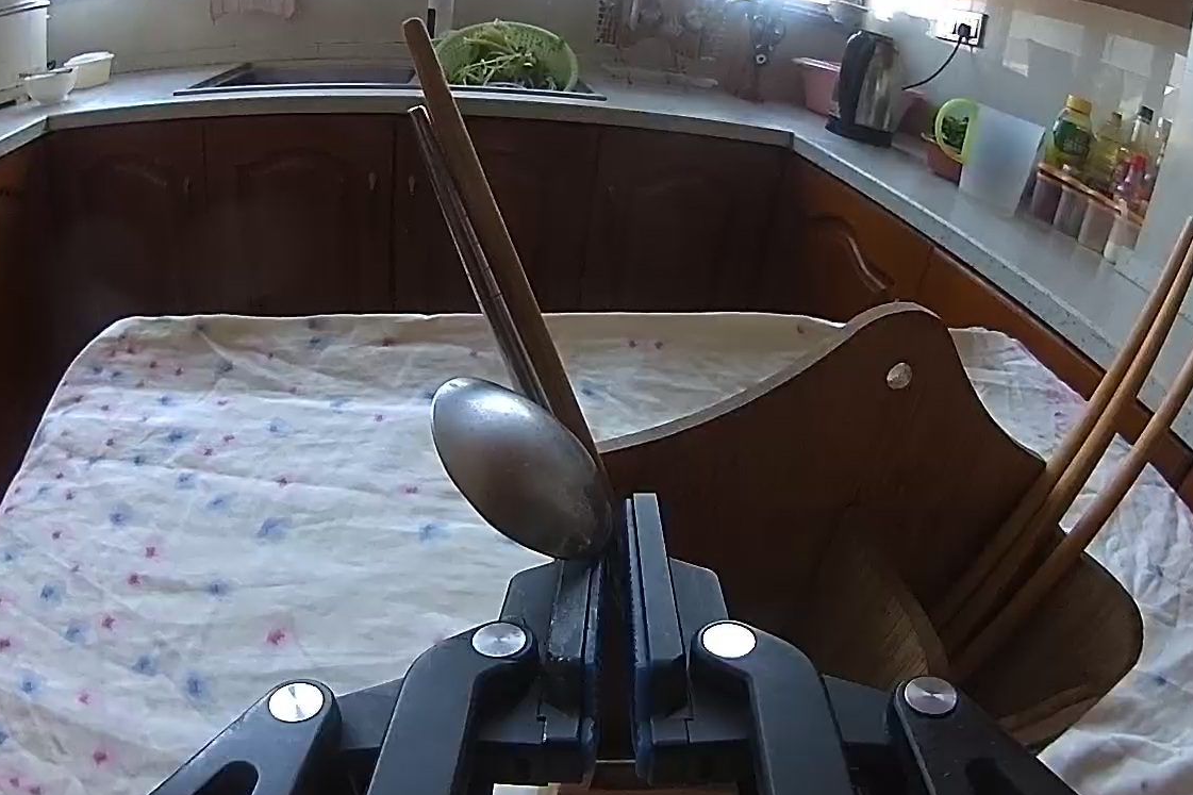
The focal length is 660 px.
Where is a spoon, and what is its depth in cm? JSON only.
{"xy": [533, 482], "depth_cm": 9.8}
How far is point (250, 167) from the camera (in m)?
0.985
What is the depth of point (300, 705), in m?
0.064
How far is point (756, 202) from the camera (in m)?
1.202
